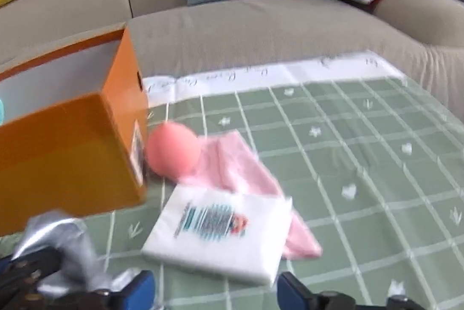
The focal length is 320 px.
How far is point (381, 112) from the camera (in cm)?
33.6
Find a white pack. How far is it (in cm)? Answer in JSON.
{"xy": [225, 233], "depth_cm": 22.1}
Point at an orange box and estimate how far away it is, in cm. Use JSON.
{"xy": [74, 154], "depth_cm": 22.9}
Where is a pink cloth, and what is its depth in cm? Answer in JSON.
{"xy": [227, 164], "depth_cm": 29.1}
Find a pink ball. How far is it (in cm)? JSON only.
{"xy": [173, 146], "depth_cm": 27.3}
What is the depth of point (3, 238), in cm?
27.4
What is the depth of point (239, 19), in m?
0.629
